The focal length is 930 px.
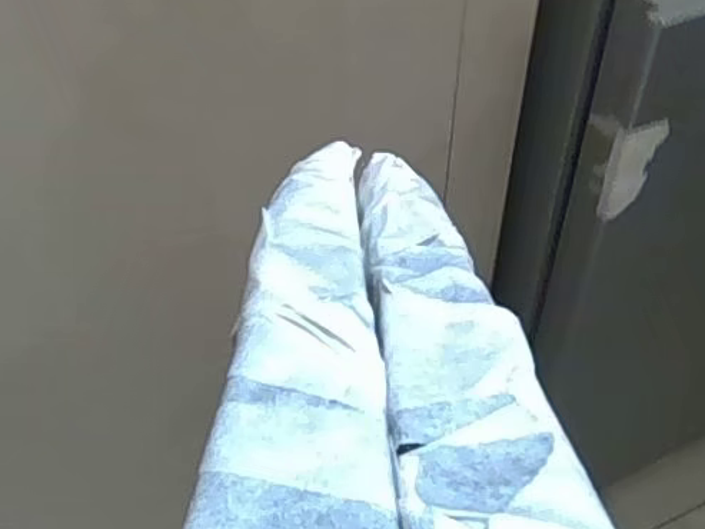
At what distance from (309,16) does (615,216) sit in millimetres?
335

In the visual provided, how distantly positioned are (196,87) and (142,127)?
45 millimetres

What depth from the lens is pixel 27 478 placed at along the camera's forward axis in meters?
0.831

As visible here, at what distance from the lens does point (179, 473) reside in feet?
3.087

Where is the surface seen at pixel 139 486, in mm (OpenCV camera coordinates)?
(-215, 223, 928)

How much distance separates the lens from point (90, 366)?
0.757 m

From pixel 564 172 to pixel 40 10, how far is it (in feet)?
1.565

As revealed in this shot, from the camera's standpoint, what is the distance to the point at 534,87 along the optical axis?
814 mm

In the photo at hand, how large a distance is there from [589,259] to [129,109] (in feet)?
1.431

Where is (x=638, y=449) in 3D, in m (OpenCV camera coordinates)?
(0.362, 0.234, 1.225)

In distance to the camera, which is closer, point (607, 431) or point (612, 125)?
point (612, 125)

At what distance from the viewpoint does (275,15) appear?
1.936ft

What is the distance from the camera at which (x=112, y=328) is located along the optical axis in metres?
0.734

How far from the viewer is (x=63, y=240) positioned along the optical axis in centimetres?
64.3

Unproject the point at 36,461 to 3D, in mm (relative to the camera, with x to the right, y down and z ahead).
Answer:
(-283, 175, 816)

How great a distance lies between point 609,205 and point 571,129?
0.070 m

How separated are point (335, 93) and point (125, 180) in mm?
162

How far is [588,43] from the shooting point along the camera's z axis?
0.724 metres

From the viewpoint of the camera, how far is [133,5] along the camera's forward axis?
535mm
